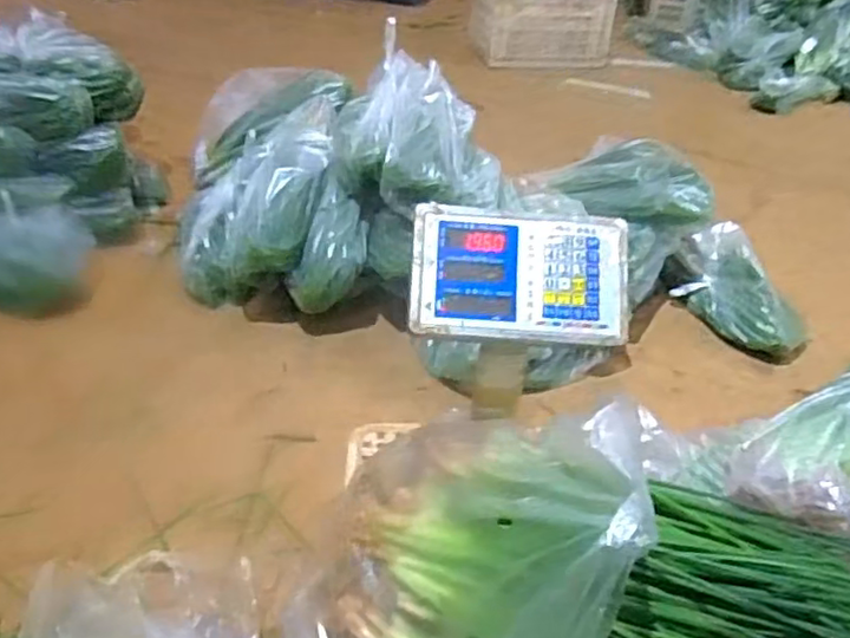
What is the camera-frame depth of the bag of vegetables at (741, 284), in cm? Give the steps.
Opposite edges: (699, 229), (788, 363)
Physical size parallel to the image plane ≈ 36.0 cm
Size in the image = √((788 - 699)² + (363 - 229)²) = 161 px
Focal length ≈ 740 px
Distance from the camera = focal length · physical size / size in the image = 740 · 36.0 / 161 = 165.5 cm
